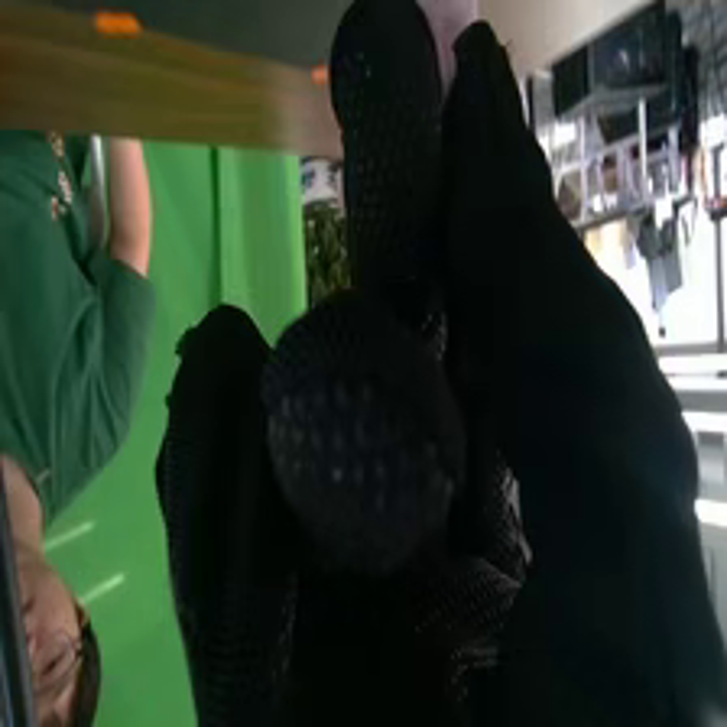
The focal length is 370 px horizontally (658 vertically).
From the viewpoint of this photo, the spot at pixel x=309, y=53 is 295 millimetres away.
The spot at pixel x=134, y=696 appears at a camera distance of 1057 millimetres.
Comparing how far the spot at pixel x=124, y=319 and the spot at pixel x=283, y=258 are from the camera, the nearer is the spot at pixel x=124, y=319.
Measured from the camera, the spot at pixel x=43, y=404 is 644 millimetres away.
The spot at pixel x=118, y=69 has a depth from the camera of 248 millimetres.
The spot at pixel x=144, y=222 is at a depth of 802 millimetres.
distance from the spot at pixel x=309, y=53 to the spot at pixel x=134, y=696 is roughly 1205 millimetres
